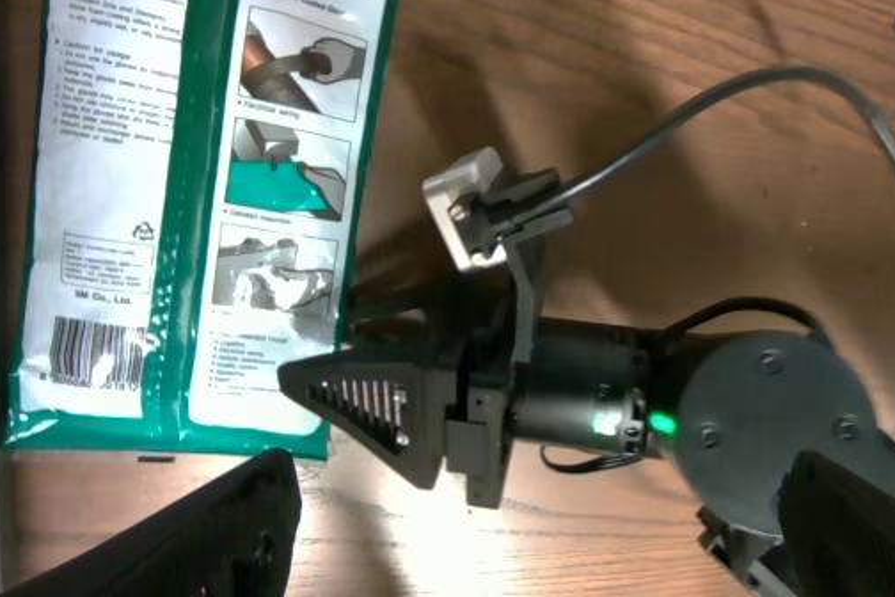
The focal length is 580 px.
Q1. how much do i slide the jaws over and up or down so they're lined up on the green glove package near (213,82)
I need it in centimetres. Digits only. Positive means left and down.
A1. (14, -4)

Q2. How far across, left or right, is the barcode from the jaws in centimetres? Digits only. Use signs: + is left.
A2. 20

Q3. Along the approach vector, what's the offset from the TCP to the green glove package in centimetres? Digits only.
A3. 20

Q4. Tell me whether the jaws would still fall short of the barcode once pushed 8 cm along their axis. Answer yes or no.
A4. Yes

